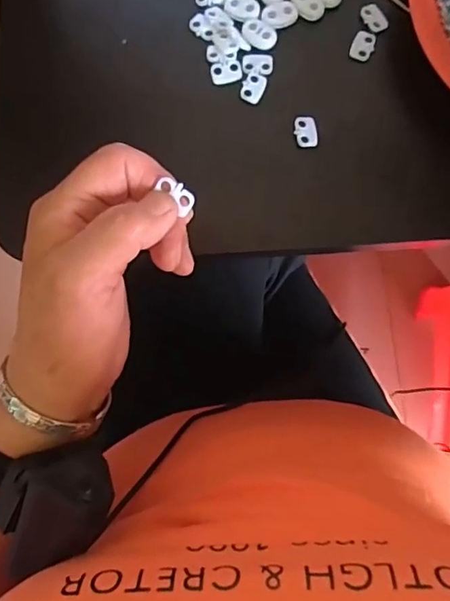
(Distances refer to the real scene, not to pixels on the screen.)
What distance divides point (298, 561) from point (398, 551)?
1.59 inches

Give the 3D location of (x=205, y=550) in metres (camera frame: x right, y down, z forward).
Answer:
(-0.008, 0.104, 0.218)

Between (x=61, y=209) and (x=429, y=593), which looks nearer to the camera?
(x=429, y=593)

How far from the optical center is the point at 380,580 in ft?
0.636

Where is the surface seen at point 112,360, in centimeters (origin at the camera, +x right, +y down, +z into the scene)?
(-5.3, 2.8, 24.5)

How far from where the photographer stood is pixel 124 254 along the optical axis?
211 mm

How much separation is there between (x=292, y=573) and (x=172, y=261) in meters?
0.141

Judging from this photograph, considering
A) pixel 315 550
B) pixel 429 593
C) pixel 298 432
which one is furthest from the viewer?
pixel 298 432

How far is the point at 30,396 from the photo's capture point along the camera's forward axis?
8.94 inches

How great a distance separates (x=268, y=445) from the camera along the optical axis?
334mm

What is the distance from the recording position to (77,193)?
0.220 m

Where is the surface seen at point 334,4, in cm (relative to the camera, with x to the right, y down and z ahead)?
(6.8, -18.4, 32.3)

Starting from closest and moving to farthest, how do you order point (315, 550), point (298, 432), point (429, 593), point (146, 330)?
point (429, 593) → point (315, 550) → point (298, 432) → point (146, 330)

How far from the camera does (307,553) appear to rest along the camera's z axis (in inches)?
8.26

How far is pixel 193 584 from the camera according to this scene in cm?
19.8

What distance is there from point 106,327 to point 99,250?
3.3cm

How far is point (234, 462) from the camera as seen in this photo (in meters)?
0.315

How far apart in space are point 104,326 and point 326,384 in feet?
1.025

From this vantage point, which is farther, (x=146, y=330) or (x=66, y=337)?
(x=146, y=330)

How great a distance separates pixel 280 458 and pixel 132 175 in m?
0.192

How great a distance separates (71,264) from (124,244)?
22 millimetres

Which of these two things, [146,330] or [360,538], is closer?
[360,538]

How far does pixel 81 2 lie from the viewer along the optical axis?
35.5cm
